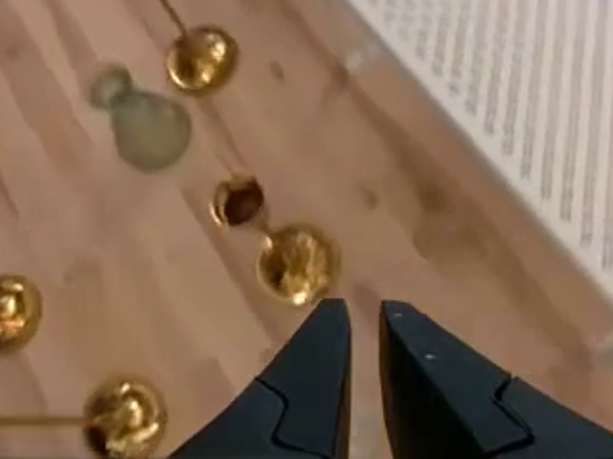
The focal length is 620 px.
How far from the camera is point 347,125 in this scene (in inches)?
20.33

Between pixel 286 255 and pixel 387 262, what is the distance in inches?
3.08

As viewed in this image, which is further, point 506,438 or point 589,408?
point 589,408

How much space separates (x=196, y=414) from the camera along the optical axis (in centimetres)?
47.1

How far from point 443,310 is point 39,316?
327 millimetres

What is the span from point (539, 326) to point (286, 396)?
1.350 feet

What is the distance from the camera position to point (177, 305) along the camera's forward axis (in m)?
0.498

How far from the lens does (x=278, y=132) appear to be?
0.526 meters

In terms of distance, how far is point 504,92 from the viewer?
35.3 centimetres

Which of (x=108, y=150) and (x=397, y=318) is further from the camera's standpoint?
(x=108, y=150)

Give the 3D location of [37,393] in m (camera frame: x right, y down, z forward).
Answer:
(-0.214, 0.130, 0.498)

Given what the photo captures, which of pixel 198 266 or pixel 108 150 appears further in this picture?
pixel 108 150

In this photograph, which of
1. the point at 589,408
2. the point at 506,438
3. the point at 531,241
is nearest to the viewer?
the point at 506,438

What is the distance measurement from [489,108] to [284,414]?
1.042 ft

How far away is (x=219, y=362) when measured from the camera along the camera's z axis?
0.478 m

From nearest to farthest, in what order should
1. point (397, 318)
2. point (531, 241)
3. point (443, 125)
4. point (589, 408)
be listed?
point (397, 318) → point (589, 408) → point (531, 241) → point (443, 125)

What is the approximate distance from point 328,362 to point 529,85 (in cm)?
31.6

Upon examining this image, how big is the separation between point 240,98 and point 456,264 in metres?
0.234

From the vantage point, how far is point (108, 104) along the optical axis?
46.7 cm

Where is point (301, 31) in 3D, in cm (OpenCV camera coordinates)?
(-0.4, -17.6, 55.0)

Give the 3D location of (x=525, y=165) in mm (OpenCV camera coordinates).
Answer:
(120, -35, 339)

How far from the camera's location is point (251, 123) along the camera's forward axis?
0.533 metres

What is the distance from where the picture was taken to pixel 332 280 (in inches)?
18.85
